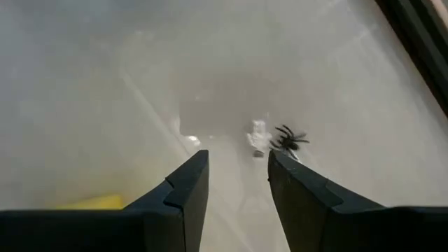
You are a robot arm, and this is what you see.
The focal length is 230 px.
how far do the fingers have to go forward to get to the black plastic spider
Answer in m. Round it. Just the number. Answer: 0.09
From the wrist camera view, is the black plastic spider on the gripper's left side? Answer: no
